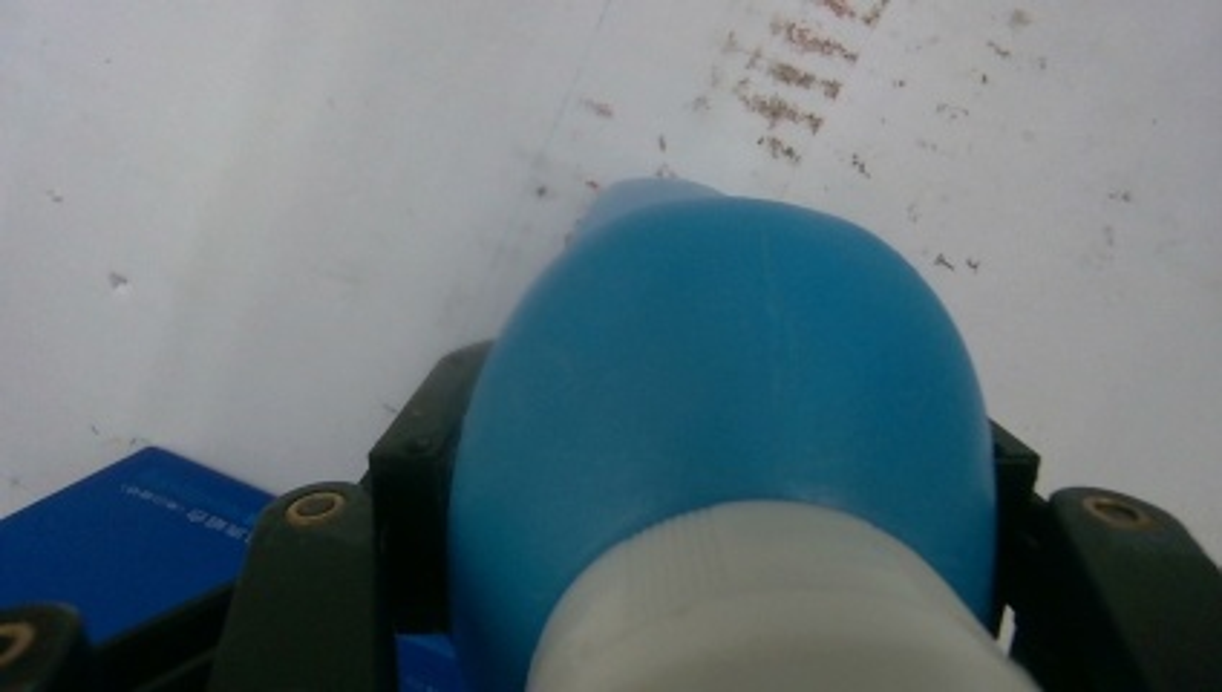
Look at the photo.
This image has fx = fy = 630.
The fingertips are 103 mm off the table.
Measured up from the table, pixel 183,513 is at 28 mm.
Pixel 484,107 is 0 mm above the table.
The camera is 211 mm above the table.
